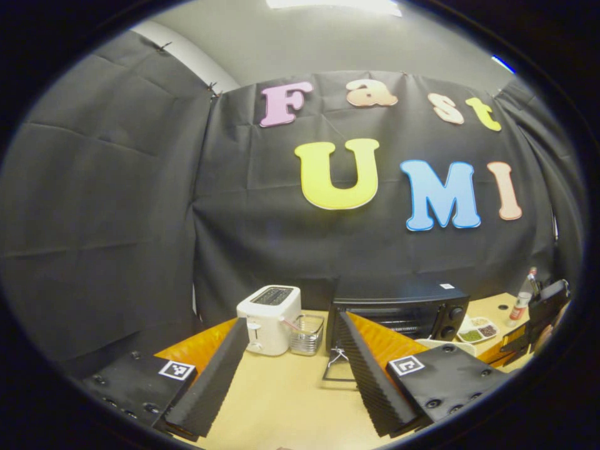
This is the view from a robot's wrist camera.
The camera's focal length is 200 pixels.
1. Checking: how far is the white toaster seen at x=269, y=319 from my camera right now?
approximately 41.7 cm
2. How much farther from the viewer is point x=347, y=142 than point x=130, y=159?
approximately 28.6 cm
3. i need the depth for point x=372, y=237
approximately 72.8 cm
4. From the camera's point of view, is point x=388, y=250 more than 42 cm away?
yes
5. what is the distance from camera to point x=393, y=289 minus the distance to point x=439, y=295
approximately 9.7 cm
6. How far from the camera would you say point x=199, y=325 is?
approximately 75.7 cm
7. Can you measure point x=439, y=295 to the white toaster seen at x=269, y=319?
approximately 40.6 cm
